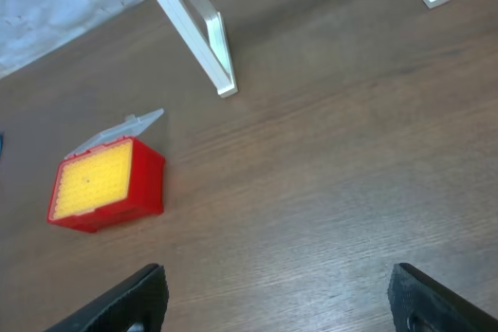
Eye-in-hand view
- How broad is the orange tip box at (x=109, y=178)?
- 137 mm or so.
